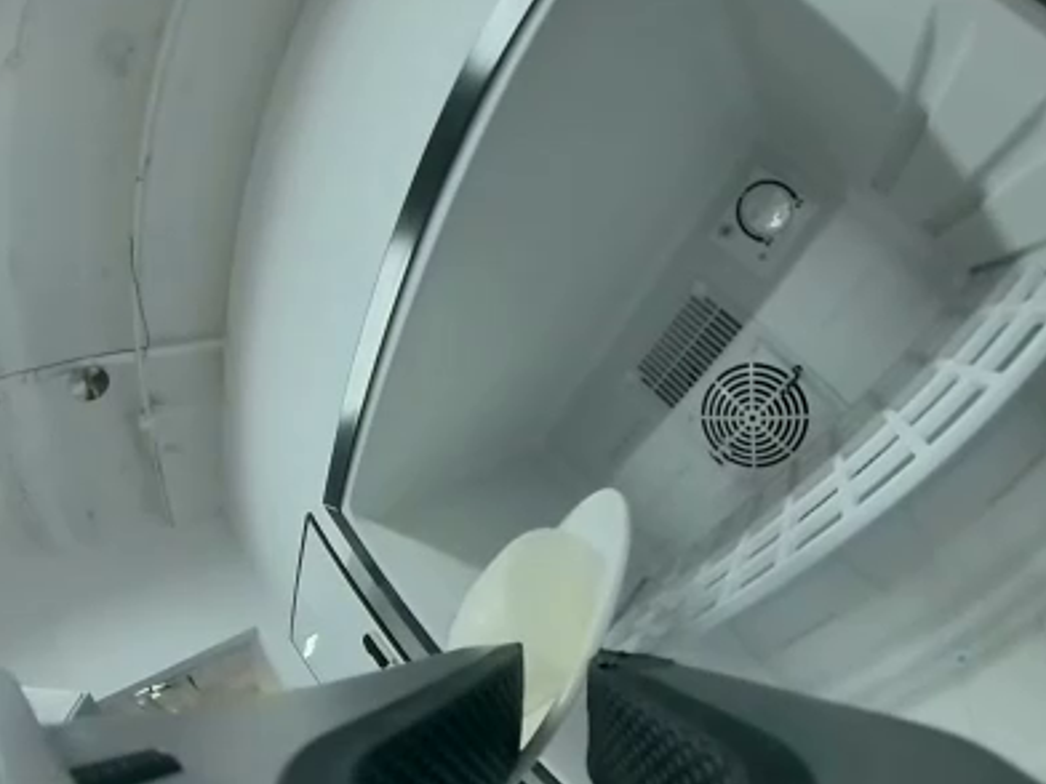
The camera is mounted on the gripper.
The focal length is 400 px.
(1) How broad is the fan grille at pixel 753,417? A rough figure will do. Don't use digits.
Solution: Eight centimetres
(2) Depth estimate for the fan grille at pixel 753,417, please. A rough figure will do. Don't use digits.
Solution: Twenty-nine centimetres
